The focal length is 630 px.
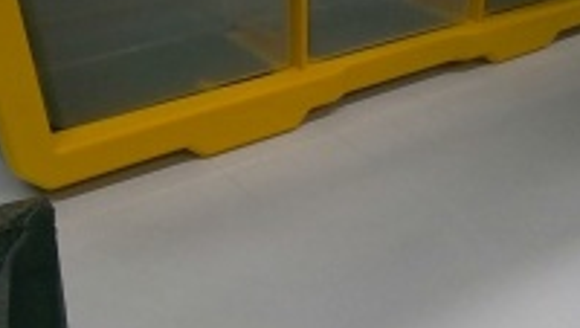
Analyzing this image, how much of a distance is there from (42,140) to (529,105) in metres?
0.239

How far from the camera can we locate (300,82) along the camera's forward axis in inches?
11.73

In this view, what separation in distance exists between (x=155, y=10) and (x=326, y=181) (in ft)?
0.323

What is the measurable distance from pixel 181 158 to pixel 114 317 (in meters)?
0.101

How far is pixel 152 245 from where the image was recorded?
0.234 m

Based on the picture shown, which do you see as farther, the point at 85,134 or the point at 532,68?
the point at 532,68

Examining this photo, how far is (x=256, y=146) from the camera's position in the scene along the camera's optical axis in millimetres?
296

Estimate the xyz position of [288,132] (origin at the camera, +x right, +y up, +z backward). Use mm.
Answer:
(-1, 15, -307)

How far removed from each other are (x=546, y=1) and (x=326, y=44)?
0.555ft

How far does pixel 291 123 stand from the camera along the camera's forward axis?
1.000ft

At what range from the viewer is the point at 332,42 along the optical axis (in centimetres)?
31.4

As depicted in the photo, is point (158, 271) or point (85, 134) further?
point (85, 134)

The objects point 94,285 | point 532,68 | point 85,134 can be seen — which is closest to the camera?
point 94,285

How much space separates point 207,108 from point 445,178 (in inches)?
4.22

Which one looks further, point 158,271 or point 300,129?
point 300,129

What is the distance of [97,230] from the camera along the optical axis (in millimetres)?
241

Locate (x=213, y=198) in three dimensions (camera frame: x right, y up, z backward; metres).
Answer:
(-0.032, -0.015, -0.260)

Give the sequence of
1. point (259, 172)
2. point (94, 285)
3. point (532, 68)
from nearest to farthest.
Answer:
point (94, 285)
point (259, 172)
point (532, 68)

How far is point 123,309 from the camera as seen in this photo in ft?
0.673

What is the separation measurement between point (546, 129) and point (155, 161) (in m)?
0.190

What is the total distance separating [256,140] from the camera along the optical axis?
30.0 cm

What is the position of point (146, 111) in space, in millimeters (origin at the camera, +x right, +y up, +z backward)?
(-61, 22, -270)

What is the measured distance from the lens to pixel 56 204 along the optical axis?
256mm
